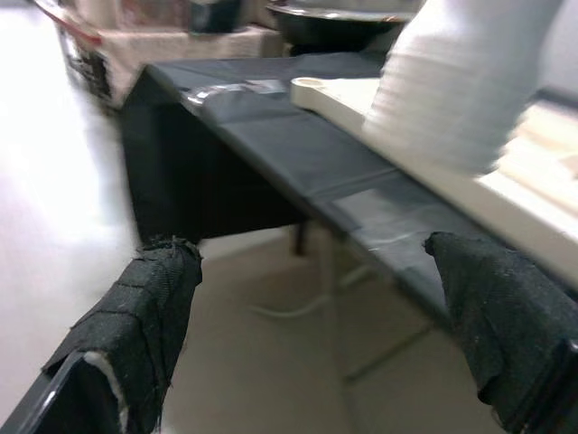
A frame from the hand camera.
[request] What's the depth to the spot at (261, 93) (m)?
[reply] It's about 0.576 m away.
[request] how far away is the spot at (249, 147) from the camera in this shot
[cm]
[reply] About 43.2 cm from the camera.
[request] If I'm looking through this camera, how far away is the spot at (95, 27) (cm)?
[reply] That's 97.6 cm.
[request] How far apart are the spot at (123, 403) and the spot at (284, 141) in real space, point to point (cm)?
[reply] Roughly 39.4 cm.
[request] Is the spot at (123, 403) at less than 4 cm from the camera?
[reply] No.
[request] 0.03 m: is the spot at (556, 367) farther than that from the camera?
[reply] Yes.
